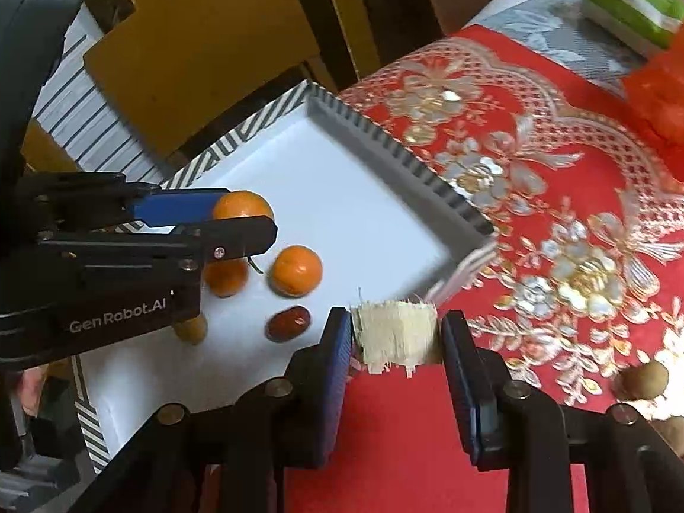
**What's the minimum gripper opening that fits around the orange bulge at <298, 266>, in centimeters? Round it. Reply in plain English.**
Measured across, the orange bulge at <298, 266> comes to 3 centimeters.

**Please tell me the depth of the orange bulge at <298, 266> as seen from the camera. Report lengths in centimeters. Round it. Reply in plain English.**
In camera coordinates, the orange bulge at <298, 266> has a depth of 22 centimeters.

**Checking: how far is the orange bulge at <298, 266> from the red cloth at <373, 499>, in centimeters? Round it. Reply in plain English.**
Between the orange bulge at <298, 266> and the red cloth at <373, 499>, the distance is 15 centimeters.

